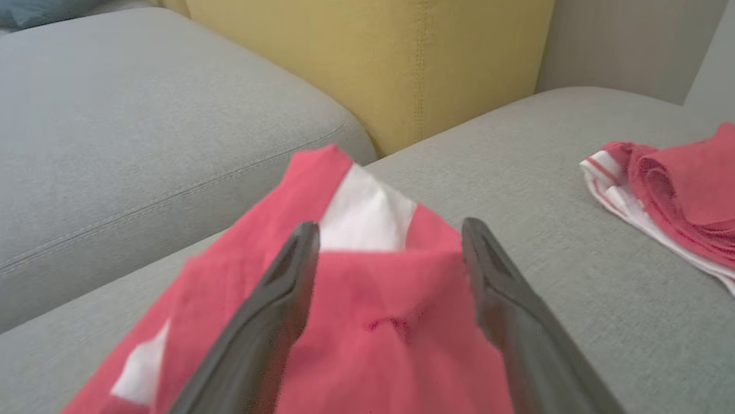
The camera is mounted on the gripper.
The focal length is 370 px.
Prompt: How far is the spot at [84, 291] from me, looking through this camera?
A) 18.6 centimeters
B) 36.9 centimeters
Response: B

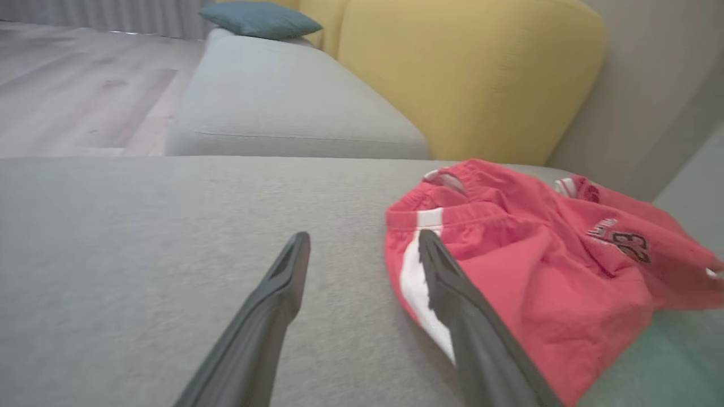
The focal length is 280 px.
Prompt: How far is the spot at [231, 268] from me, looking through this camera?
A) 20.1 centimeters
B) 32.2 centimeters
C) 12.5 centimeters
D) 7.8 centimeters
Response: A

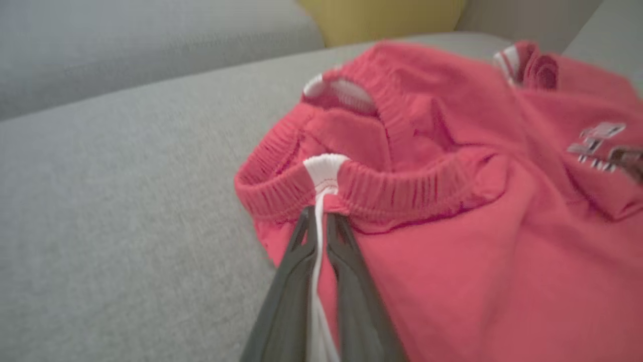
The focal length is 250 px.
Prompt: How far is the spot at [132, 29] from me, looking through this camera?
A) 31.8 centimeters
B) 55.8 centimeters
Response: A

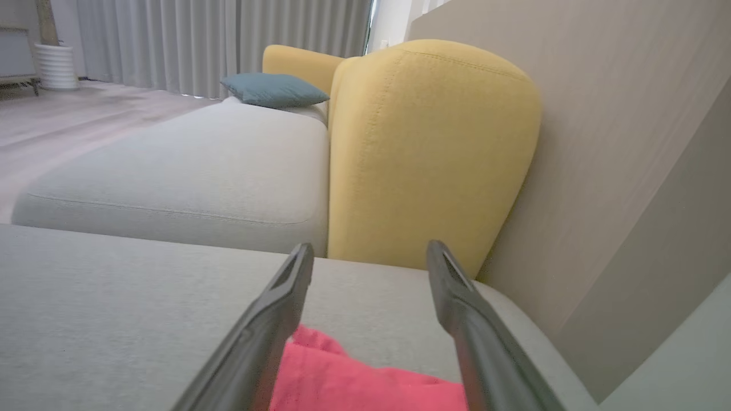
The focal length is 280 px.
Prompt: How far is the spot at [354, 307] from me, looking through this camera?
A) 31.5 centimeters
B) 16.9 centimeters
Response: A

